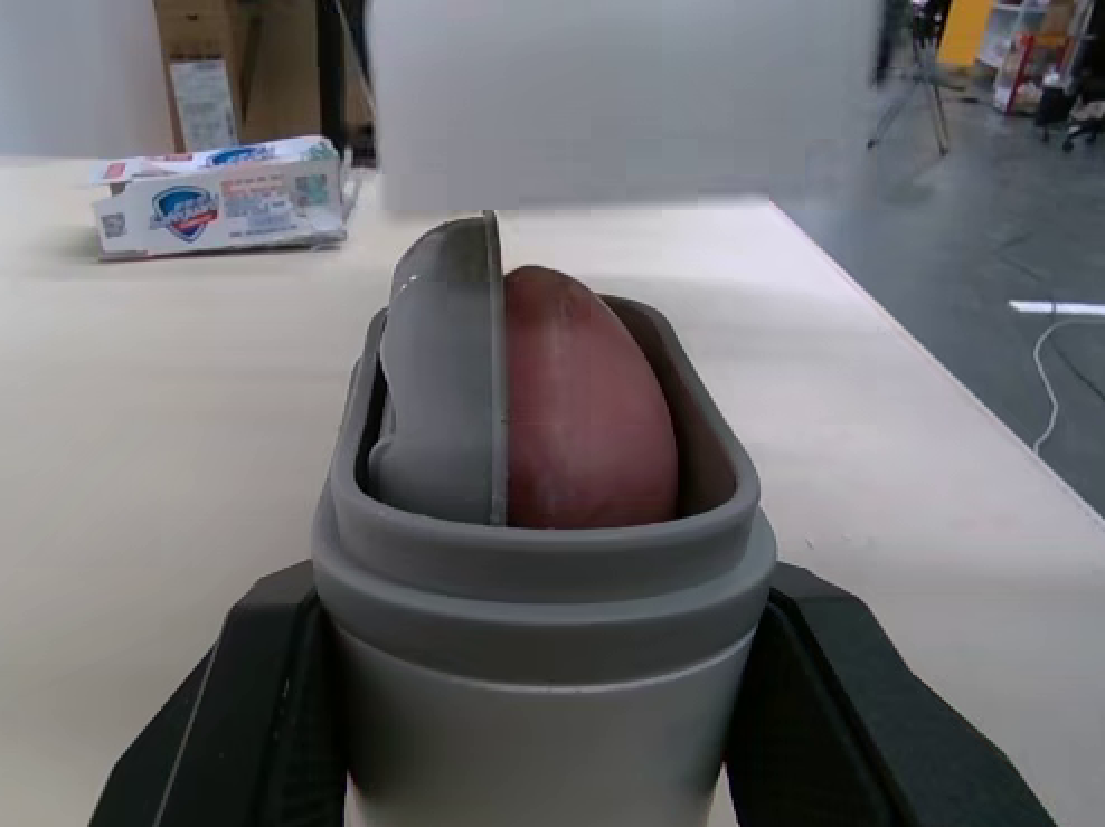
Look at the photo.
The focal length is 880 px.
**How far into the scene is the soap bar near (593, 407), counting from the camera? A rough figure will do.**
Approximately 3 in

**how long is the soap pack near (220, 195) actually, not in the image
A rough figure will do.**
Approximately 4 in

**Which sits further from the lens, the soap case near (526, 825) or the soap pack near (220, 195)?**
The soap pack

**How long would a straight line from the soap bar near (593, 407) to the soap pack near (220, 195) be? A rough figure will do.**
Approximately 14 in

